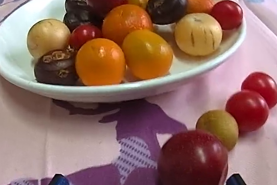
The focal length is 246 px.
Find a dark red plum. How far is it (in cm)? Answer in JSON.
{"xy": [192, 165], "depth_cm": 11.7}
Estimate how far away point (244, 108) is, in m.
0.152
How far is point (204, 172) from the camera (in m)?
0.116
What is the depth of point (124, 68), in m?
0.170
